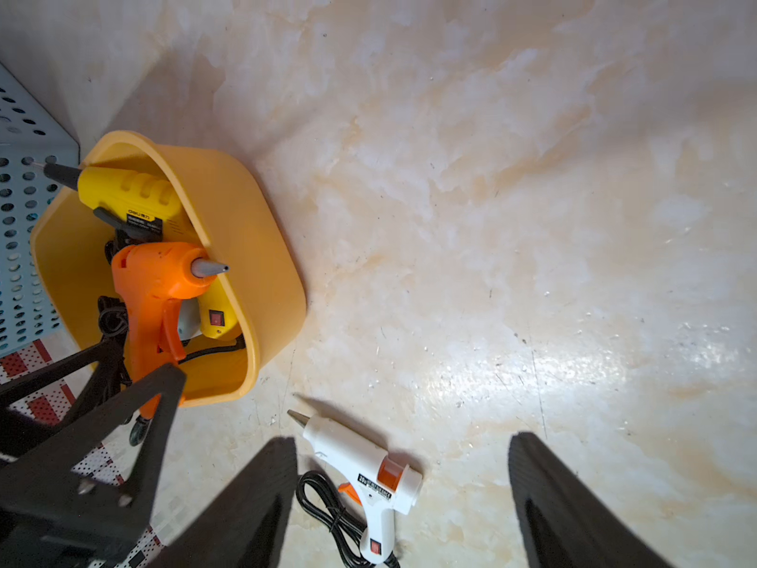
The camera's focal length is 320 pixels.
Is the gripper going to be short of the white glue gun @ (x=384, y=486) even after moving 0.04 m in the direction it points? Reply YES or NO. YES
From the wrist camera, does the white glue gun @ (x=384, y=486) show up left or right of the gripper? Left
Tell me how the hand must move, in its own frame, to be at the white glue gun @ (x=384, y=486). 0.011 m to the left; 0.157 m down; 0.092 m forward
